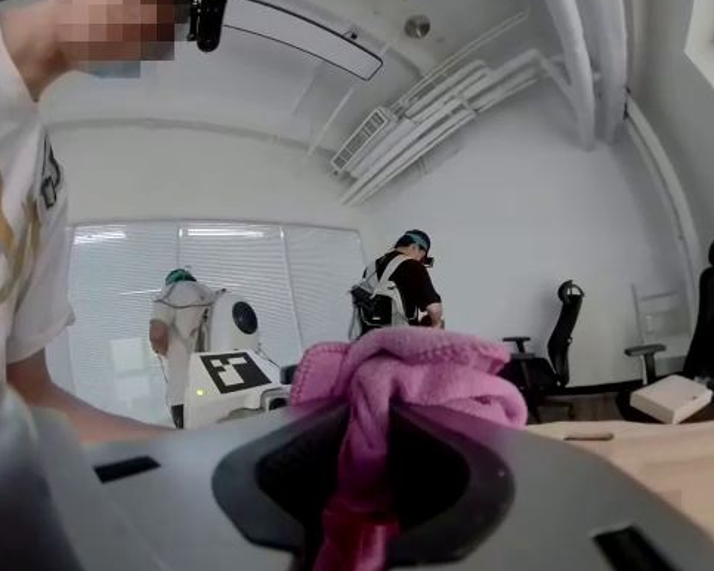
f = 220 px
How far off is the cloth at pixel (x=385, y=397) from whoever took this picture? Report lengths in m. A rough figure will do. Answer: 0.1 m
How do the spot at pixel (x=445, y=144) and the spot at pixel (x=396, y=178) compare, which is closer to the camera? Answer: The spot at pixel (x=445, y=144)
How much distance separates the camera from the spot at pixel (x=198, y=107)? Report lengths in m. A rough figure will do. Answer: 1.6 m
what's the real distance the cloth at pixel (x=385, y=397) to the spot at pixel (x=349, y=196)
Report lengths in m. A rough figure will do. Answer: 3.0 m
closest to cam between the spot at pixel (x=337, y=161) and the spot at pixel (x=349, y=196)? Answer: The spot at pixel (x=337, y=161)
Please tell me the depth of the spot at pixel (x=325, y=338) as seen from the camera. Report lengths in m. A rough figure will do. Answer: 2.4 m
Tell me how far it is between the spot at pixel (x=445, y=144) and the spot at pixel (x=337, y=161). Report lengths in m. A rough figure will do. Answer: 1.2 m
